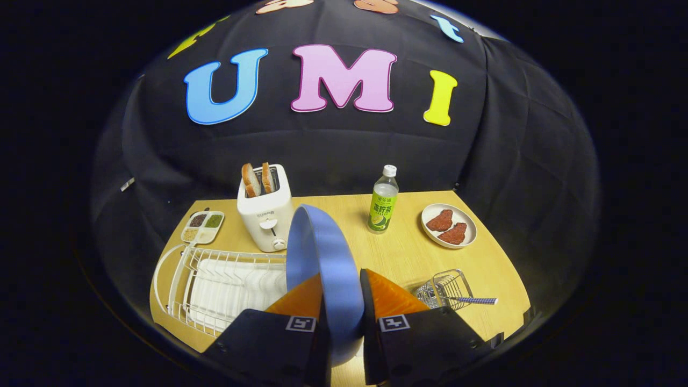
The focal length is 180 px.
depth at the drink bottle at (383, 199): 15 inches
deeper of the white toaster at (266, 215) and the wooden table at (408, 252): the wooden table
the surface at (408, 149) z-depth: 25 inches
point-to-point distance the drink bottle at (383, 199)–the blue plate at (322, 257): 12 inches
